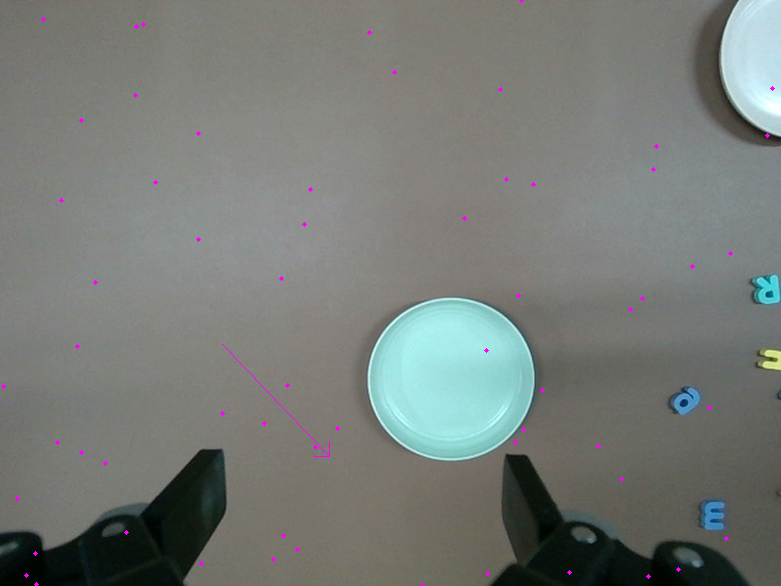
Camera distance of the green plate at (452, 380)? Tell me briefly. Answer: I'd estimate 0.588 m.
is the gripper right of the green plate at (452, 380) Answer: No
